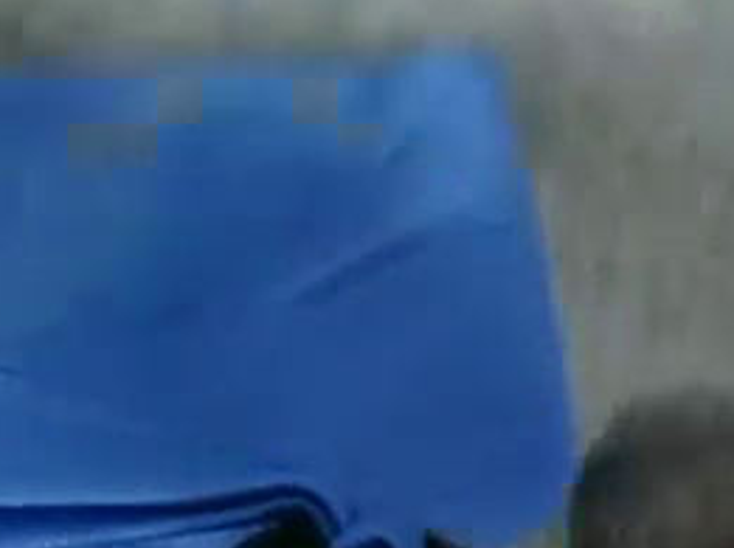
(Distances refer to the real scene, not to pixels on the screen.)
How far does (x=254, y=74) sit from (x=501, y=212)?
60mm

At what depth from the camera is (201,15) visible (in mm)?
275

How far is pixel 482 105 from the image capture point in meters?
0.260

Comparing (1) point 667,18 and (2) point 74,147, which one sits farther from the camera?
(1) point 667,18

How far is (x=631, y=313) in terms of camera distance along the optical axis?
0.280 m

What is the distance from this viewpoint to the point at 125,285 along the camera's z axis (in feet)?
0.789

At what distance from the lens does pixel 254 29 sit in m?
0.276

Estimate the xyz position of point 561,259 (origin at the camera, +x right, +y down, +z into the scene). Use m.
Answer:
(0.043, -0.003, 0.279)

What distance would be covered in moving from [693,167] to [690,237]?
0.63 inches

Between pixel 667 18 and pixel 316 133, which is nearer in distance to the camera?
pixel 316 133

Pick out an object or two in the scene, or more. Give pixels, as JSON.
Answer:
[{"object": "shirt", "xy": [37, 321]}]

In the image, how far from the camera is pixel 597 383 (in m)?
0.278

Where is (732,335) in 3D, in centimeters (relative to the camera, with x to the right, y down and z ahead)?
(8.3, 1.4, 28.2)

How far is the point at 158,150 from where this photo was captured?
0.250m

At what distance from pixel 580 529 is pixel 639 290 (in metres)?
0.057

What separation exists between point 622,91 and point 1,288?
13.9 cm

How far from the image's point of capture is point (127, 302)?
0.239 meters
